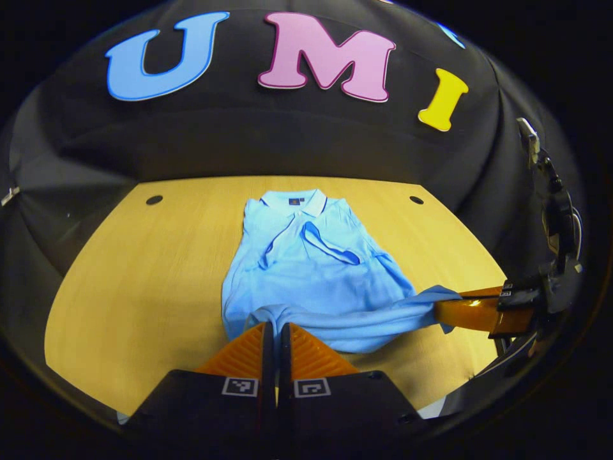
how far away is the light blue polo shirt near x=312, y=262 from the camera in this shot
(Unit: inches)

13.2 in or so.

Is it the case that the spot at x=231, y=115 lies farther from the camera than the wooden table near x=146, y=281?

Yes.

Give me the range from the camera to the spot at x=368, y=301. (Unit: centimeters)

About 28.3 cm from the camera.

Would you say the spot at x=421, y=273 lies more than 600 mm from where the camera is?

No.

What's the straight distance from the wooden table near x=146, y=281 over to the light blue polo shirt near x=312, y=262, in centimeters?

28.4 cm or so.

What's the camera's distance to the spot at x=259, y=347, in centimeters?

Estimated at 9.4 cm.

